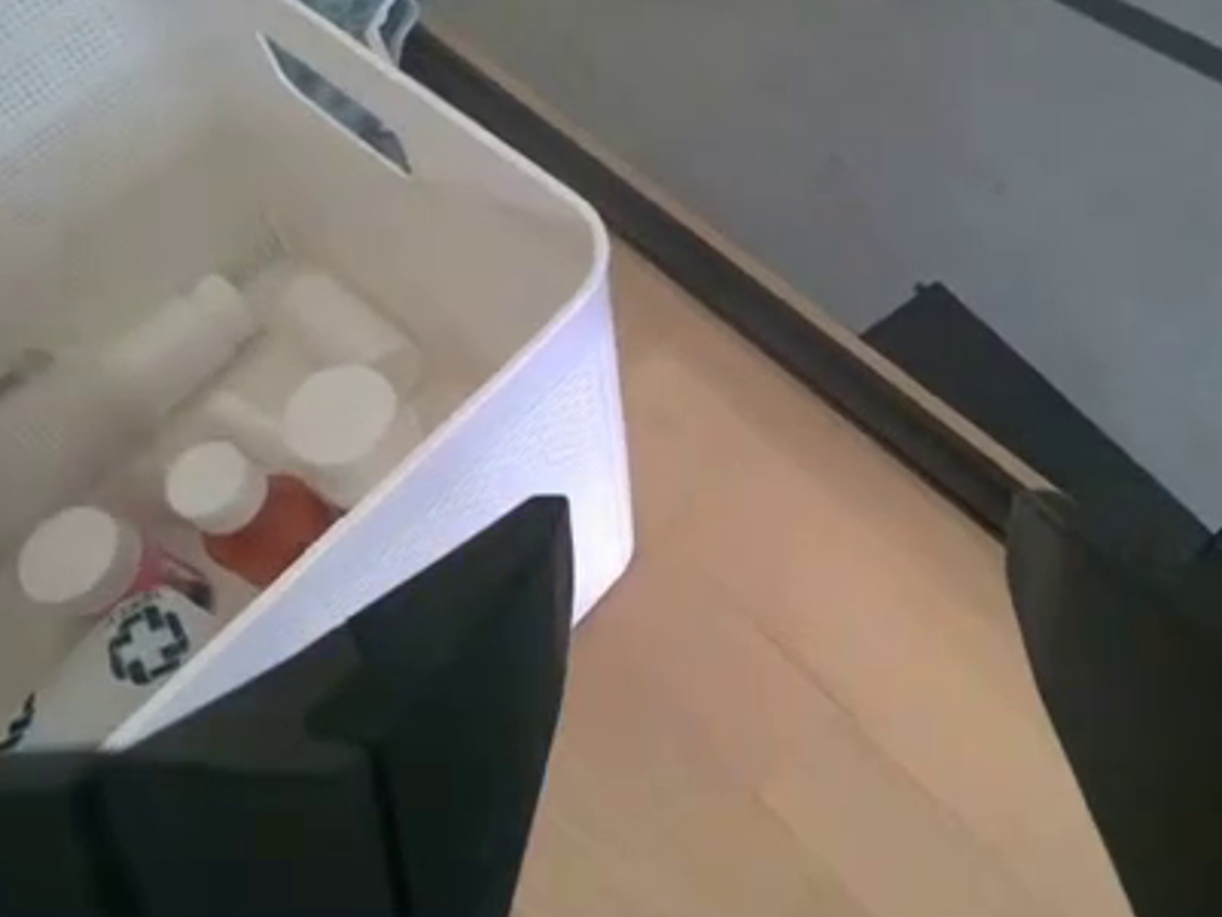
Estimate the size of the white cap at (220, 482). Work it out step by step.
Actual span ≈ 2.8 cm
Edges: (186, 517), (244, 459)
Span in the image = √((244 − 186)² + (517 − 459)²) = 82 px
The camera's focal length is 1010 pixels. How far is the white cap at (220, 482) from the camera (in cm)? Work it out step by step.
Depth = focal length × actual span / span in the image = 1010 × 2.8 / 82 = 34.5 cm
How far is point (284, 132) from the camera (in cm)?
39.8
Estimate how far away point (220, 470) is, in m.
0.358
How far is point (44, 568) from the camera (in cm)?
37.5
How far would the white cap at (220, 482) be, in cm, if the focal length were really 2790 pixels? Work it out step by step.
Depth = focal length × actual span / span in the image = 2790 × 2.8 / 82 = 95.3 cm
